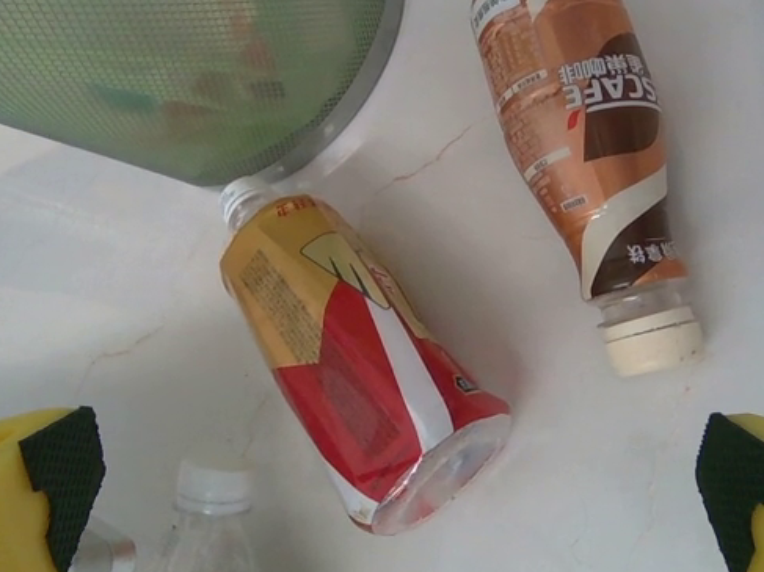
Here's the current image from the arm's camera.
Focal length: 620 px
Question: Gripper needs clearance from the white cap at (661,340). Right or left?
Answer: left

Question: From the camera's view, does the white cap at (661,340) sit to the right or to the left of the bottle at (402,427)?
Answer: right

Question: Ignoring horizontal offset, is the white cap at (661,340) down or up from the bottle at (402,427) in the frame?
Answer: up

